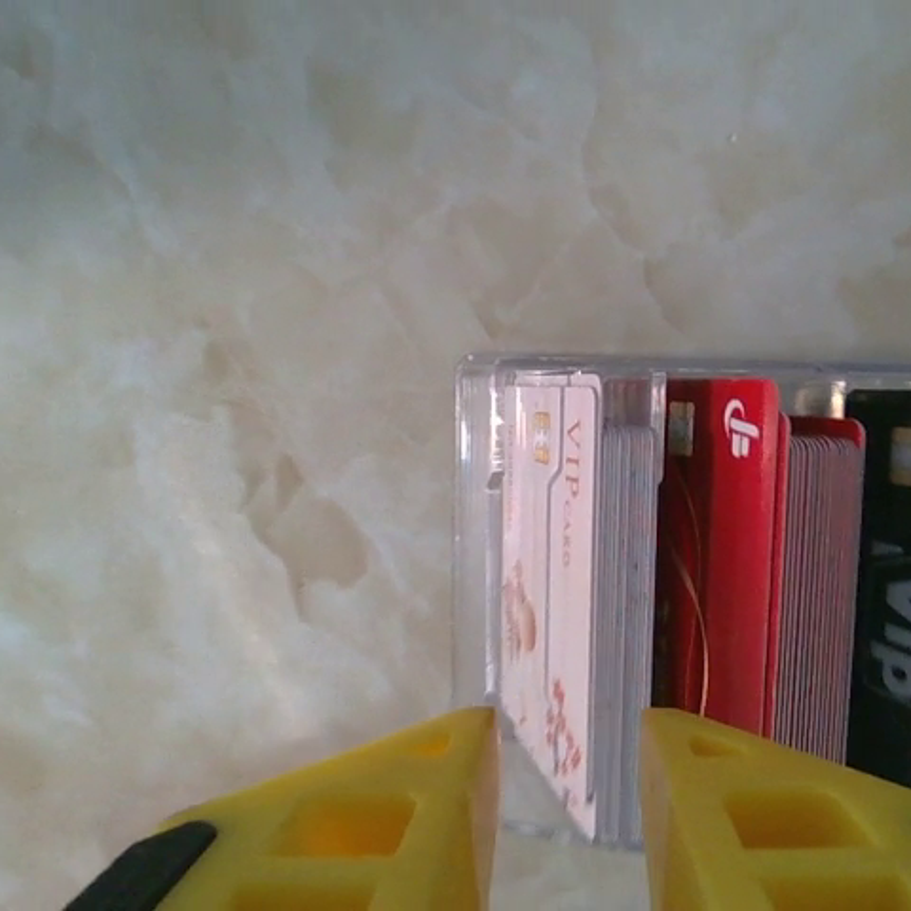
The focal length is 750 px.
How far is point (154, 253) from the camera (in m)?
0.202
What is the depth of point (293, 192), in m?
0.198
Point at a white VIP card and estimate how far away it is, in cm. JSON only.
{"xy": [551, 418], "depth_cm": 15.8}
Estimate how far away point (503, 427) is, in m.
0.180
